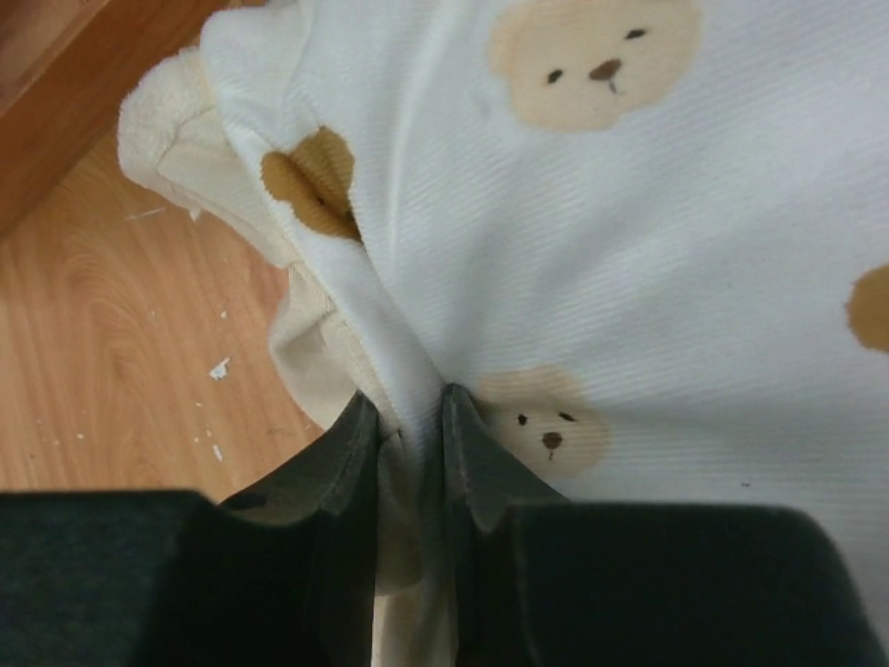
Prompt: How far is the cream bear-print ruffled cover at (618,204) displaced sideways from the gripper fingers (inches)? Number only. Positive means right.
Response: +1.4

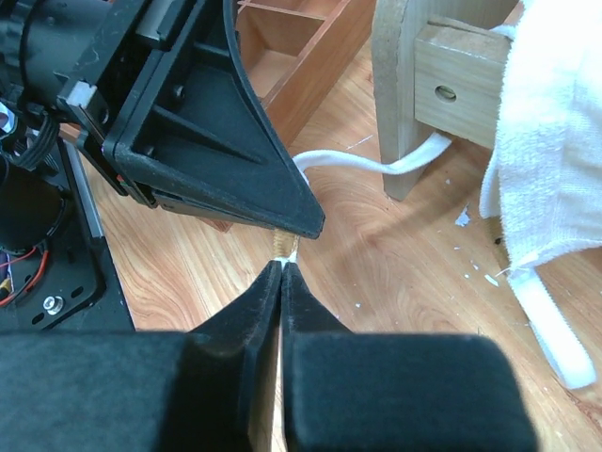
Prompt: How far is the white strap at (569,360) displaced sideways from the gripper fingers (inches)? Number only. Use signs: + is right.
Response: +4.8

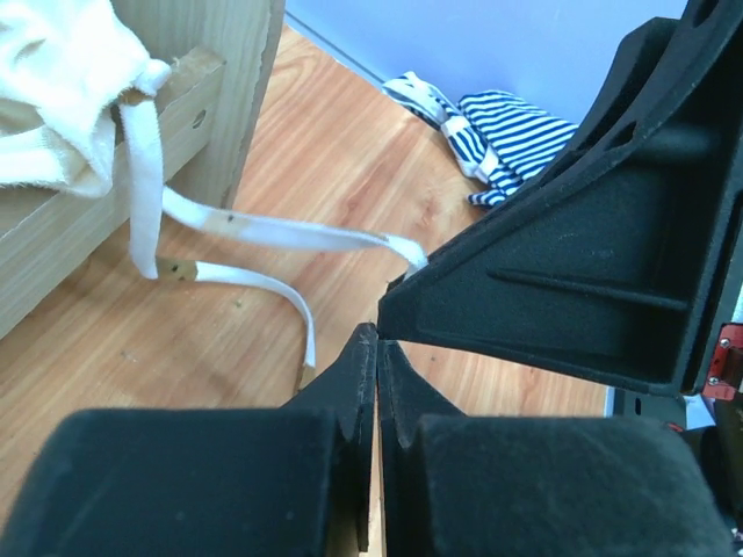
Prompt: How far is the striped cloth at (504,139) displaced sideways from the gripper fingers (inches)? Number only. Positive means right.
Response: +4.4

